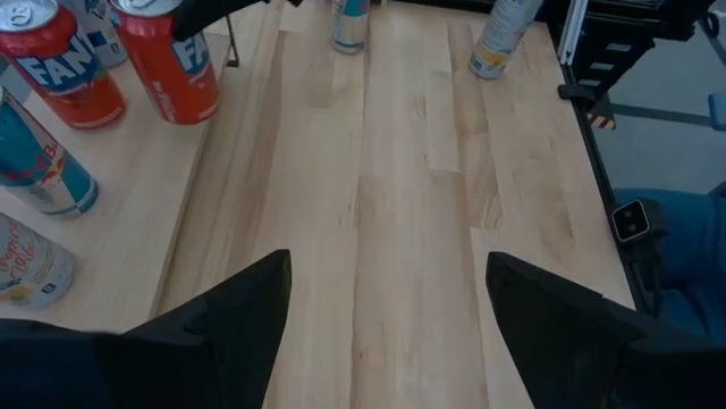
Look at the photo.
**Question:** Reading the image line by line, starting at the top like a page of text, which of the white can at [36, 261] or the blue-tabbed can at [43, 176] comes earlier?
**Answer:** the blue-tabbed can

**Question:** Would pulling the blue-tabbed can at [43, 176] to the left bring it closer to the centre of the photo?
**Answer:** no

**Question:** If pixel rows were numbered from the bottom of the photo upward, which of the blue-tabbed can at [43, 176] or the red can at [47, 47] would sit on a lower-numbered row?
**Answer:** the blue-tabbed can

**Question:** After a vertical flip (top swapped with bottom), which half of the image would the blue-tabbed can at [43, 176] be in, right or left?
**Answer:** left

